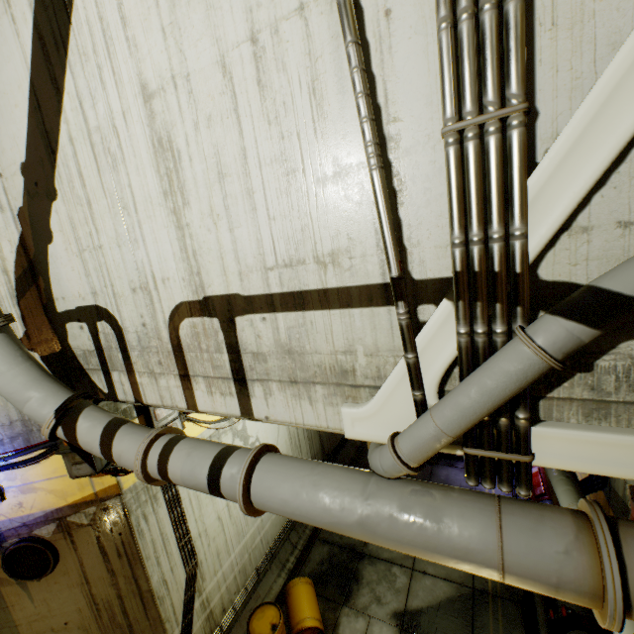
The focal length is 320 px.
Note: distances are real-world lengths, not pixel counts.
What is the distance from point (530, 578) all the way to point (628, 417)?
45.1 inches

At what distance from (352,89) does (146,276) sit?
2852mm

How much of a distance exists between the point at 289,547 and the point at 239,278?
10.1m

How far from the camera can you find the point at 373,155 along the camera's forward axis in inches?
82.7

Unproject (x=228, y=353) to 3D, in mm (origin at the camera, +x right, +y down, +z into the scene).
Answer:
(-938, 383, 3355)

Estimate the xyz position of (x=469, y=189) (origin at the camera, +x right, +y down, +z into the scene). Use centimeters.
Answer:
(92, -77, 192)

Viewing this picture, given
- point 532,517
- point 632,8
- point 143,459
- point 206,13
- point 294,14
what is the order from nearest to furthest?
point 632,8
point 532,517
point 294,14
point 206,13
point 143,459

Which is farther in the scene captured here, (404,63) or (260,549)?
(260,549)

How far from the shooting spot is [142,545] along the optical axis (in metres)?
5.76

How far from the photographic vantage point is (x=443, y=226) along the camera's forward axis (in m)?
2.15

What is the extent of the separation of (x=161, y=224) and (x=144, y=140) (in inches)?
31.7

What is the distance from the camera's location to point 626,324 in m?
1.86

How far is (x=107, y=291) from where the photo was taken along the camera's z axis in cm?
402

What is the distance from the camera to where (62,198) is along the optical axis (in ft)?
12.9

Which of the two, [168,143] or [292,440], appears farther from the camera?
[292,440]

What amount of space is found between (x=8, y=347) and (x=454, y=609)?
10.5 m

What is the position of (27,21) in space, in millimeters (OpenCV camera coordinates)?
(-3139, -3203, 3434)

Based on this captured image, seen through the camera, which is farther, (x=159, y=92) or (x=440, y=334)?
(x=159, y=92)

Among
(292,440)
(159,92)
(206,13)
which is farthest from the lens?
(292,440)

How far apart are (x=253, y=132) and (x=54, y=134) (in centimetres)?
284

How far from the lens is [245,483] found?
2.85 meters

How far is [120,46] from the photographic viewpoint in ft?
9.74

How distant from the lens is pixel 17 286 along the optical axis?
468 centimetres
